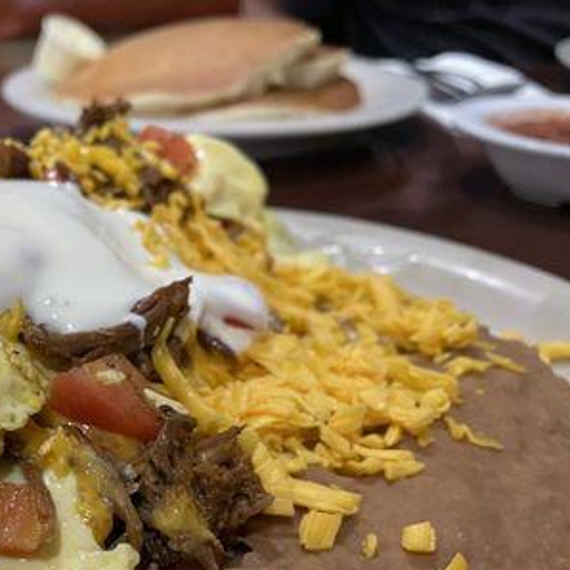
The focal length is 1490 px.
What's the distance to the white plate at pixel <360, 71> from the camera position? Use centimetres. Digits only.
89.8
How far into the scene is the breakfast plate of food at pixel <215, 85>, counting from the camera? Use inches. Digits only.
31.6
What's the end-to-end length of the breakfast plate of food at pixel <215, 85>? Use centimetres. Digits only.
22.8
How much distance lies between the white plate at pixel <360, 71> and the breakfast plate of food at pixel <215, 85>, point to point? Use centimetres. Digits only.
13.8
